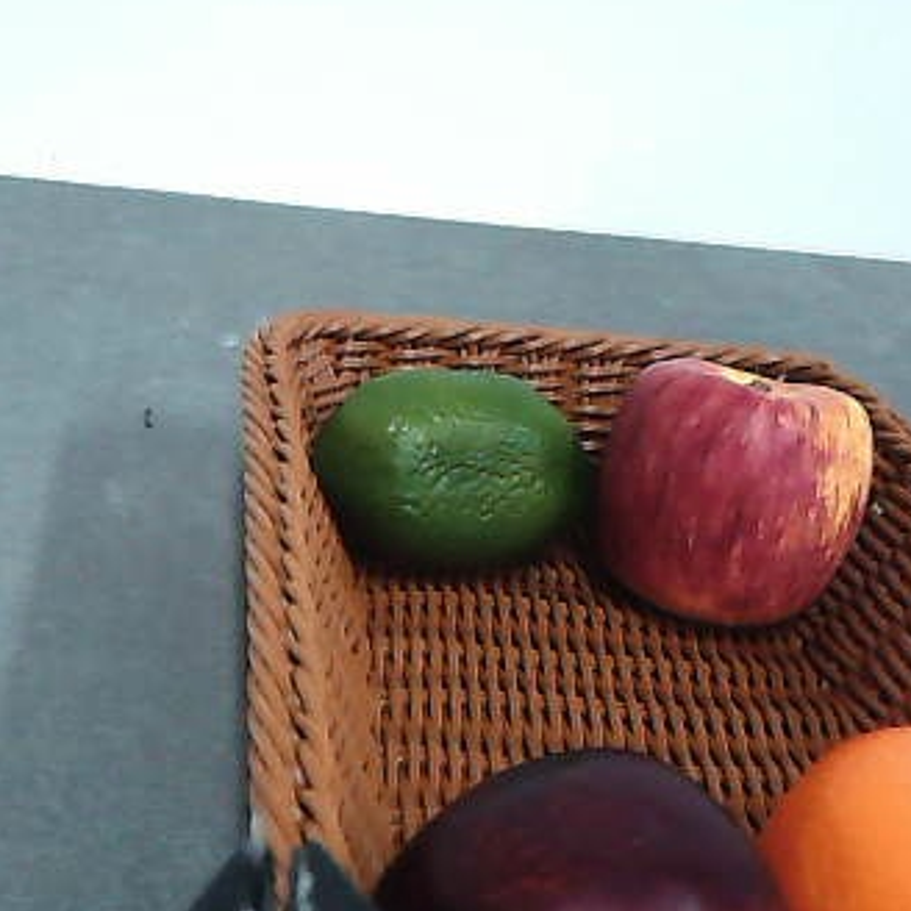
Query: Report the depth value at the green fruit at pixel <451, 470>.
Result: I'd say 34.3 centimetres.
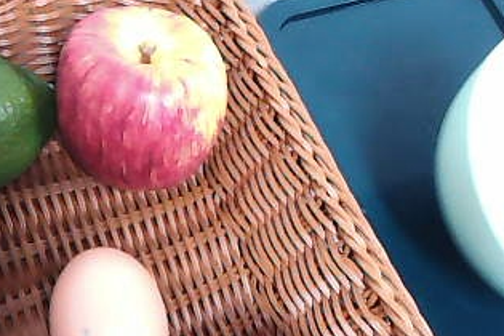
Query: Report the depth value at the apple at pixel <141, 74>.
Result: I'd say 27.8 centimetres.
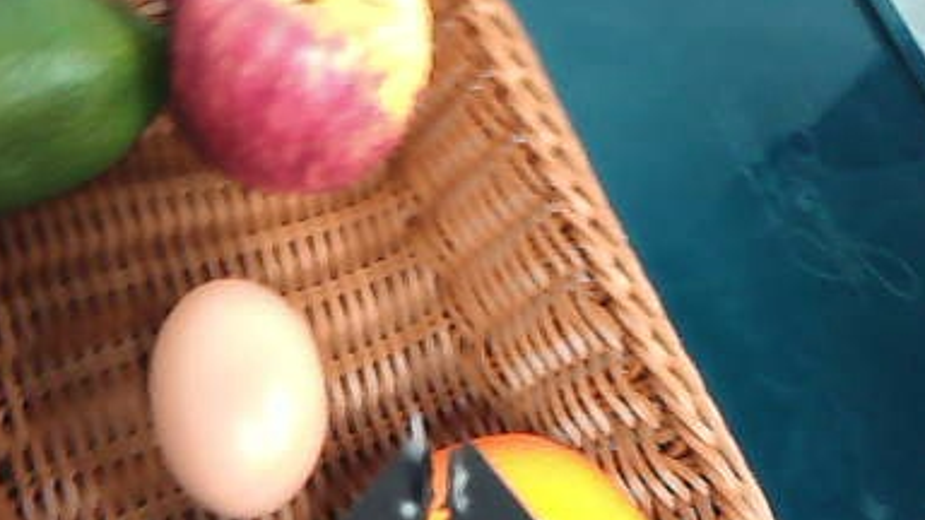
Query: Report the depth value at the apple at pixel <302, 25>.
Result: I'd say 27.6 centimetres.
